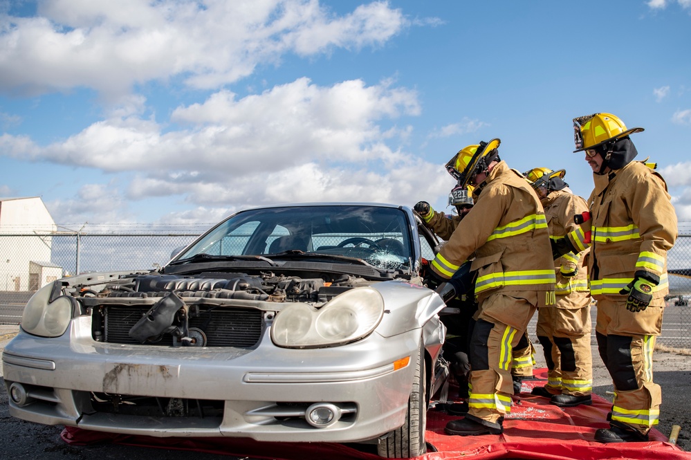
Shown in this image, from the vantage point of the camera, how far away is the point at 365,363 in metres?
2.21

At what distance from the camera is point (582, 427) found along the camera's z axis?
3.52 m

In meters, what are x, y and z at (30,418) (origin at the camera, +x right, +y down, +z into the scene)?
(-1.43, 0.86, 2.49)

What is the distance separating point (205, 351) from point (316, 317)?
0.51 metres

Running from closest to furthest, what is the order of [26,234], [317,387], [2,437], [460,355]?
[317,387], [2,437], [460,355], [26,234]

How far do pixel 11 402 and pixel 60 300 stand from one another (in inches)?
20.5

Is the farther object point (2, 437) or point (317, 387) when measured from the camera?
point (2, 437)

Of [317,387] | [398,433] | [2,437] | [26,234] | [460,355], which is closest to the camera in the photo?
[317,387]

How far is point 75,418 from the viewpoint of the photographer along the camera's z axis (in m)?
2.36

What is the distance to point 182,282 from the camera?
9.43 ft

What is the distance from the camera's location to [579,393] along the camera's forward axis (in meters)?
4.39

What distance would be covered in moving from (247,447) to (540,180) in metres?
3.90

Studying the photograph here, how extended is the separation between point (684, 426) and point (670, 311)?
1746 centimetres

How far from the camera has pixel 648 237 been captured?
315cm

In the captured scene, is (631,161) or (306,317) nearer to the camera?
(306,317)

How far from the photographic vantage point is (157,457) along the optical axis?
9.98 feet

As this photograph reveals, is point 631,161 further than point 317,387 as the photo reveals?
Yes

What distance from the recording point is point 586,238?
12.5 ft

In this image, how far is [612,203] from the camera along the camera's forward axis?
346 centimetres

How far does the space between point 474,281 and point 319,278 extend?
4.09ft

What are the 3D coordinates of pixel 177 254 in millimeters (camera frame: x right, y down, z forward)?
(-1250, 180, 4066)

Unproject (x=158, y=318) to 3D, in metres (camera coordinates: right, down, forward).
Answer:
(-0.83, 0.39, 2.43)

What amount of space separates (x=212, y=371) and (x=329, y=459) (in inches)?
39.5
